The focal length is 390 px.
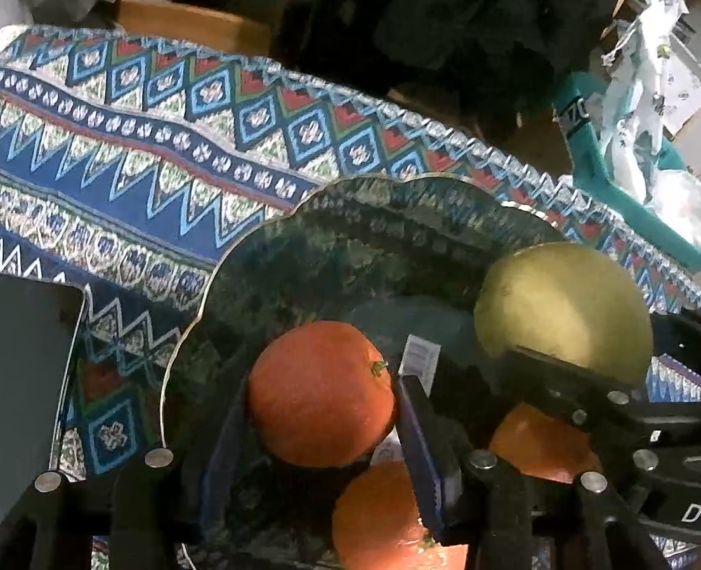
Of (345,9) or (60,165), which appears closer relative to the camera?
(60,165)

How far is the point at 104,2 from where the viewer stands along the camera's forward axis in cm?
45.3

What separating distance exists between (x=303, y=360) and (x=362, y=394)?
0.060 feet

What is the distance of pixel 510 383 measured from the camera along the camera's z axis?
0.409 ft

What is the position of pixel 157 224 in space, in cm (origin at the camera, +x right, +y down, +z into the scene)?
(-10.6, -3.4, 19.3)

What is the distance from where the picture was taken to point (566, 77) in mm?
444

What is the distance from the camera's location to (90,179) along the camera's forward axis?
0.601ft

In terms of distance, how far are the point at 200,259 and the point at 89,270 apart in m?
0.063

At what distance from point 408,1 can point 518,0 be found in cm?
18.7

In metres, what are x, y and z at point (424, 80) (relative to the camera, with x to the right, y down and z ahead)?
(0.156, -0.408, 0.698)

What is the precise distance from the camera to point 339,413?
0.099m

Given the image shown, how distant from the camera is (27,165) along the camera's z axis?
0.172m

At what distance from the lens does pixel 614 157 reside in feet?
1.455

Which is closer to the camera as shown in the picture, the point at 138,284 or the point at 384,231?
the point at 138,284

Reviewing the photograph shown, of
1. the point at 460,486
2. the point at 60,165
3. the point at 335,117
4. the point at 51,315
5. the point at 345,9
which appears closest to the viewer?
the point at 460,486

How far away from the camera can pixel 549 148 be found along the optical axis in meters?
0.479

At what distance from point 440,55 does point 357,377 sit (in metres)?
0.436

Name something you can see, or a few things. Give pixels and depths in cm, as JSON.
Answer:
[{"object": "black phone", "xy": [4, 414], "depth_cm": 12.1}]
